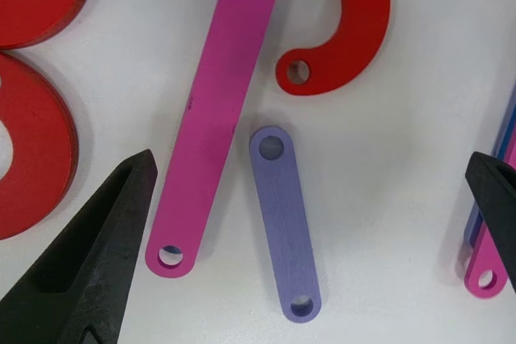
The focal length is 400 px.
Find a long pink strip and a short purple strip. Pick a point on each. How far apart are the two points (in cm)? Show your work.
Long pink strip: pixel (215, 117), depth ≈ 15.3 cm
Short purple strip: pixel (285, 223), depth ≈ 16.7 cm
Difference across the image ≈ 5.0 cm
Depth difference = 16.7 − 15.3 = 1.4 cm
Total distance = √(difference across the image² + depth difference²) = √(5.0² + 1.4²) = 5.2 cm
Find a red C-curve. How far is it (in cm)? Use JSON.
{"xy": [350, 31], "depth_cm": 15.6}
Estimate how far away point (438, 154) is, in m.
0.180
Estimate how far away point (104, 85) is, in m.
0.152
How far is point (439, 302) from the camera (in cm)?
19.5
